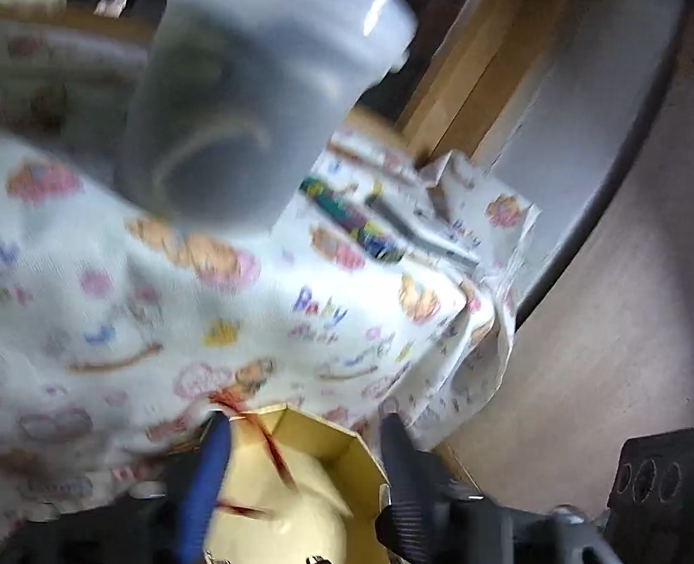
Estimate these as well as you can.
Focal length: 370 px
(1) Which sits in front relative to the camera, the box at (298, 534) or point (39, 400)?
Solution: point (39, 400)
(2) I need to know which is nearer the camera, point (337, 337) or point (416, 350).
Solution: point (337, 337)
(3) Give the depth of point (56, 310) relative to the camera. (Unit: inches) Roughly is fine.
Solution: 3 inches
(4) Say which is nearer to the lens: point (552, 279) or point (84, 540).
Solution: point (84, 540)
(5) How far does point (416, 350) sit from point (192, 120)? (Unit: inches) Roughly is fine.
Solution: 8 inches
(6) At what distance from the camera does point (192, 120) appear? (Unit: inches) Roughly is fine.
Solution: 4 inches
